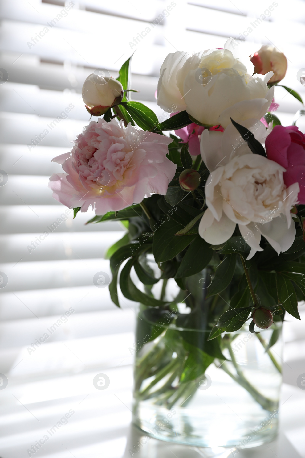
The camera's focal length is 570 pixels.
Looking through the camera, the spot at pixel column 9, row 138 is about 102 centimeters away.
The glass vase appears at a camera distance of 76 centimeters.
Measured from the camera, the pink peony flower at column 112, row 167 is 58 centimeters away.
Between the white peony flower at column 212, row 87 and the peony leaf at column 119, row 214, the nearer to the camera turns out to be the white peony flower.
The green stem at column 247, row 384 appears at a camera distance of 77 centimeters.
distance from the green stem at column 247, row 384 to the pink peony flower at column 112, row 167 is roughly 38 centimeters
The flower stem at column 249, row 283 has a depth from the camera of 65 centimeters.
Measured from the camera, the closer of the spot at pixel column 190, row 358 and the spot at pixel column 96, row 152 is the spot at pixel column 96, row 152.
